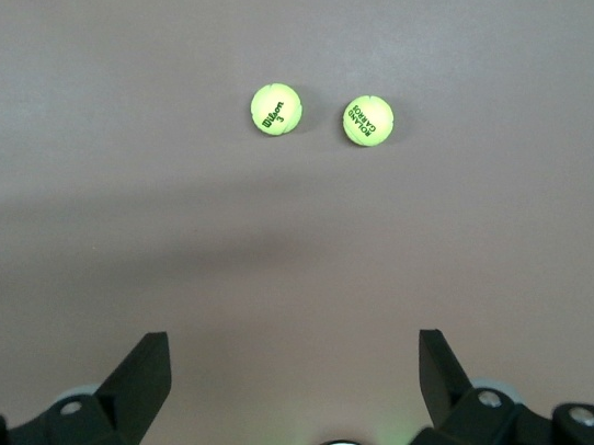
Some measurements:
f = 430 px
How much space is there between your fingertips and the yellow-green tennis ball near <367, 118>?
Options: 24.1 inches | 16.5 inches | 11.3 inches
16.5 inches
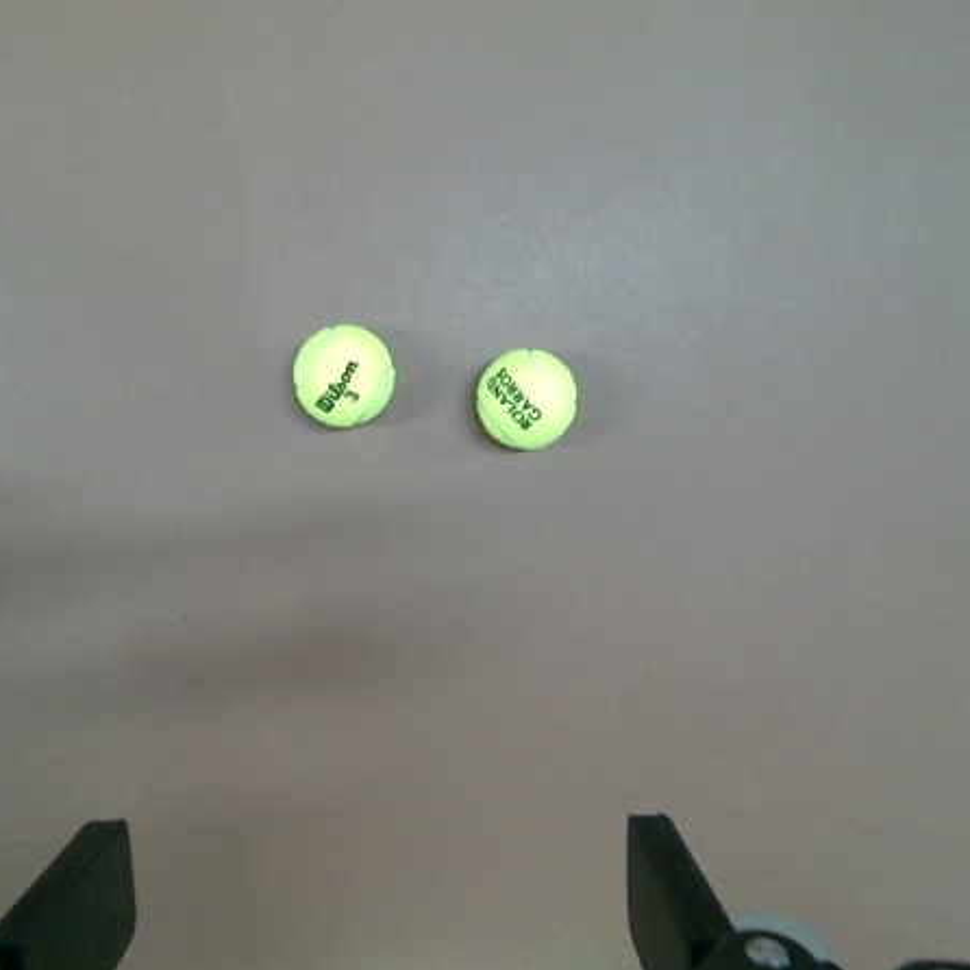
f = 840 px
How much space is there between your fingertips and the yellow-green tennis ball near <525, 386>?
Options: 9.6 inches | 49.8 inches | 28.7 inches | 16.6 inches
16.6 inches
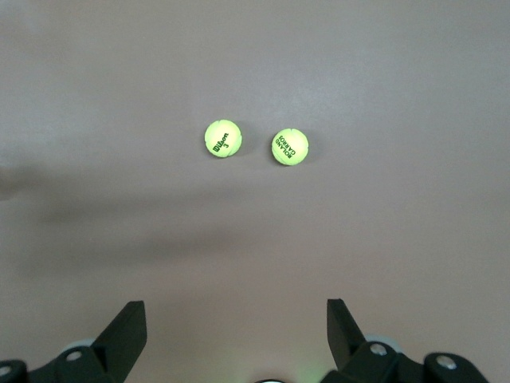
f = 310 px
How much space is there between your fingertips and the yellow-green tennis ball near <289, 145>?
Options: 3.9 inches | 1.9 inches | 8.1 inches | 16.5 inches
16.5 inches
